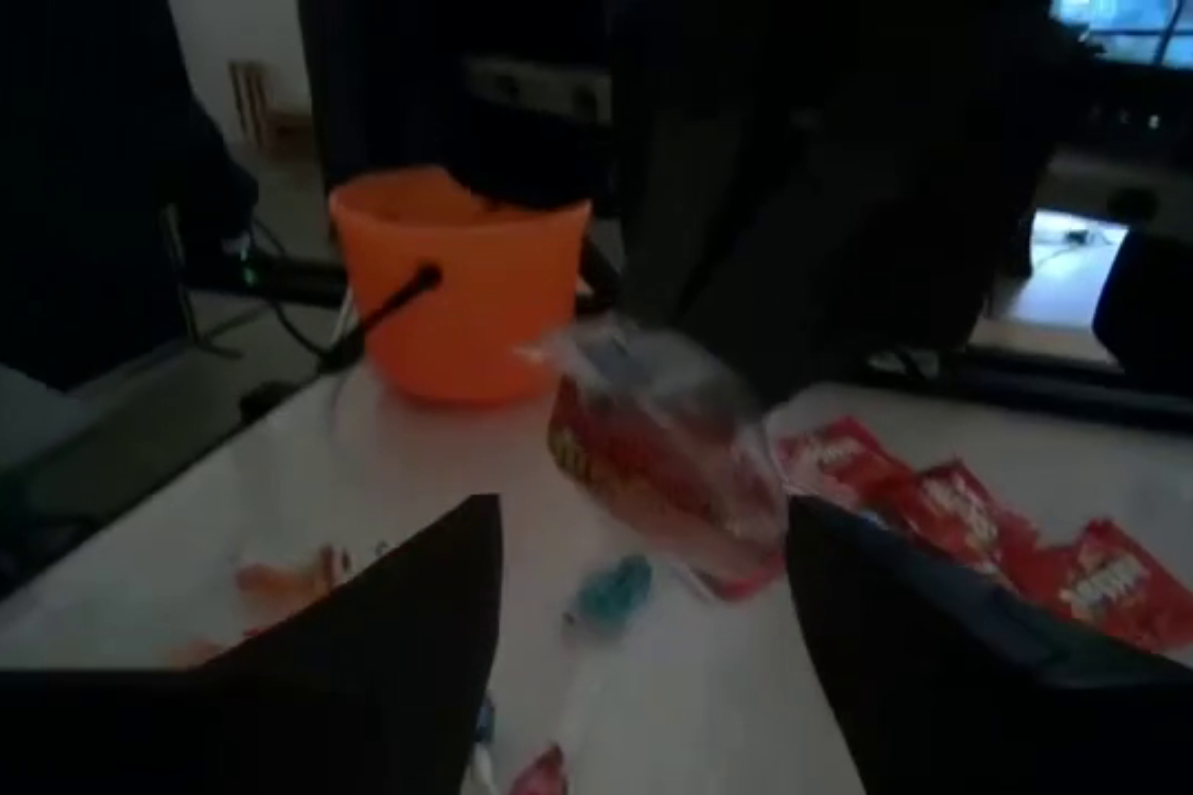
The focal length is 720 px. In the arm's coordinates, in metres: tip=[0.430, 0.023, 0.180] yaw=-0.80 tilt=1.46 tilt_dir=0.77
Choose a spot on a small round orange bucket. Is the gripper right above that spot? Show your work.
Small round orange bucket: pixel (484, 235)
Going straight down, the gripper lands at: (652, 523)
Offset right in the image ≈ -0.069 m
Offset up in the image ≈ 0.338 m
Image right, in the arm's axes = (cos(yaw), sin(yaw)) = (cos(-0.80), sin(-0.80)) = (0.697, -0.717)
Image up, in the arm's axes = (-sin(yaw), cos(yaw)) = (0.717, 0.697)
Move = offset right × image right + offset up × image up = -0.069 × (0.697, -0.717) + 0.338 × (0.717, 0.697) = (0.194, 0.285) m
Goal = tip + move = (0.430, 0.023) + (0.194, 0.285) = (0.624, 0.308) m
Length of the move = √(0.194² + 0.285²) = 0.345 m
Lined up (within 0.02 m)? 0.345 ≥ 0.02, so no
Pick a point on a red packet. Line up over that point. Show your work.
Red packet: pixel (1099, 581)
Going straight down, the gripper lands at: (652, 523)
Offset right in the image ≈ 0.238 m
Offset up in the image ≈ 0.177 m (measured parallel to the ground, though from here the point appears below the landing spot)
Image right, in the arm's axes = (cos(yaw), sin(yaw)) = (cos(-0.80), sin(-0.80)) = (0.697, -0.717)
Image up, in the arm's axes = (-sin(yaw), cos(yaw)) = (0.717, 0.697)
Move = offset right × image right + offset up × image up = 0.238 × (0.697, -0.717) + 0.177 × (0.717, 0.697) = (0.293, -0.047) m
Goal = tip + move = (0.430, 0.023) + (0.293, -0.047) = (0.723, -0.024) m
Length of the move = √(0.293² + (-0.047)²) = 0.297 m
Lined up to begin with (within 0.02 m)? 0.297 ≥ 0.02, so no
